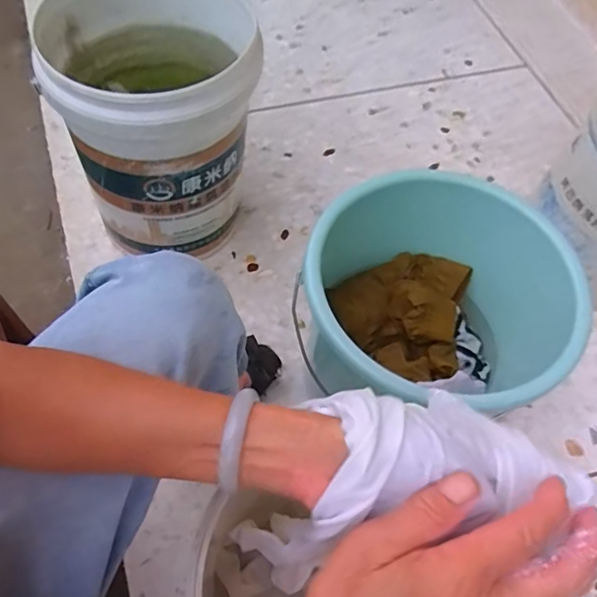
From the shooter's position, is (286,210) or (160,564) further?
(286,210)

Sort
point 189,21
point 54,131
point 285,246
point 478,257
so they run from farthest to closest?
point 54,131 → point 285,246 → point 189,21 → point 478,257

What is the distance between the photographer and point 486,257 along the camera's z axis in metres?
0.76

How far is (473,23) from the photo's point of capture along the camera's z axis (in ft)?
4.63

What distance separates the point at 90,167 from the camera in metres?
0.77

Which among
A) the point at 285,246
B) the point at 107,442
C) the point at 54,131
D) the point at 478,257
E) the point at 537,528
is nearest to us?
the point at 537,528

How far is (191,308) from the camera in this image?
351mm

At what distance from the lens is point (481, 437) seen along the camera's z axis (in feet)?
1.01

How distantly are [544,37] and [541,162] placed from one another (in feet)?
1.25

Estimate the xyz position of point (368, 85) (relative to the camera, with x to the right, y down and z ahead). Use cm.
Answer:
(14.2, -46.7, 124.4)

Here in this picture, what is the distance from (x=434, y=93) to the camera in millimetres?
1289

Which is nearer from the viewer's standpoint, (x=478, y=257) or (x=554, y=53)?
(x=478, y=257)

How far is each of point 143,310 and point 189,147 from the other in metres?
0.44

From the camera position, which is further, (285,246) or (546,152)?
(546,152)

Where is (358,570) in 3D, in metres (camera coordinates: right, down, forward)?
(0.029, 0.135, 0.242)

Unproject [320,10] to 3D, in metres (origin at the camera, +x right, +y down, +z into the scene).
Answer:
(0.038, -0.710, 1.402)

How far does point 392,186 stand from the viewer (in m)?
0.67

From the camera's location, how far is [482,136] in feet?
3.95

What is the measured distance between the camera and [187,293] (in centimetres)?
35.3

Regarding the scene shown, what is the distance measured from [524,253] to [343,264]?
239 mm

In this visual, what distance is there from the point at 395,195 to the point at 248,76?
0.808ft

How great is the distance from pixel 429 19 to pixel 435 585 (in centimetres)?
144.0

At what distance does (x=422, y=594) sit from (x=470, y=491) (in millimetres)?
56
